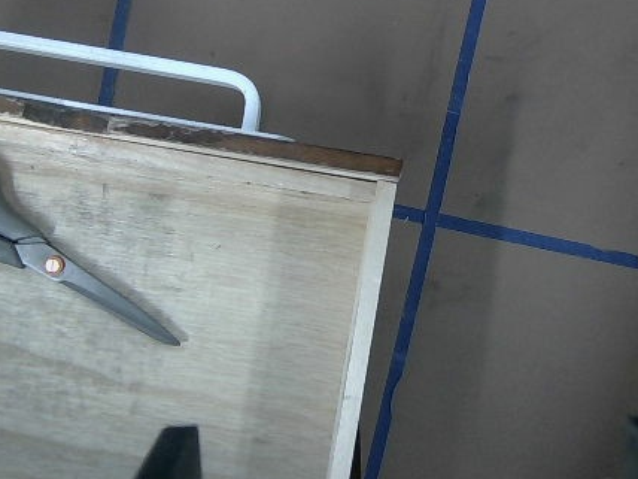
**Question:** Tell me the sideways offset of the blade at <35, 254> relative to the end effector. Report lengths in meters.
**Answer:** left 0.188 m

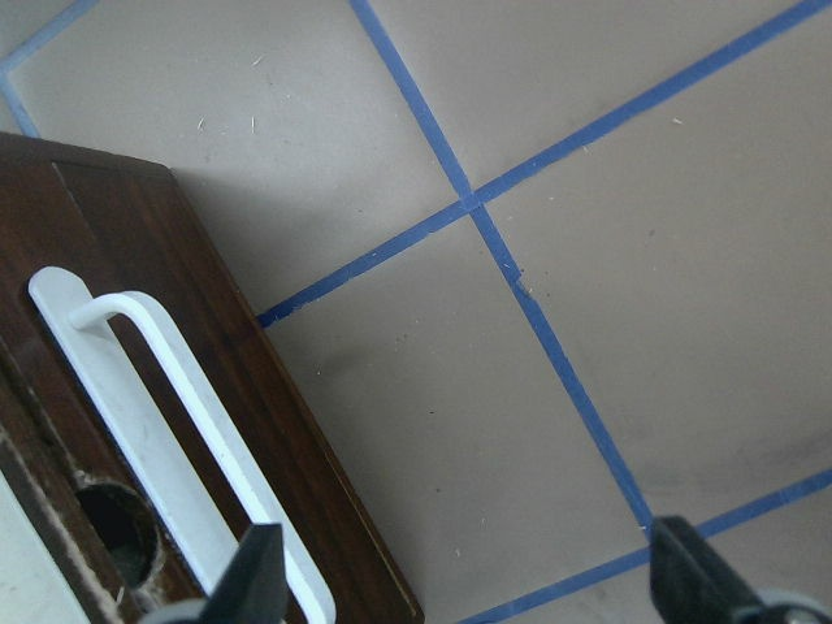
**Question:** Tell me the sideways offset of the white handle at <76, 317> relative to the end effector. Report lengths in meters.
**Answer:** left 0.145 m

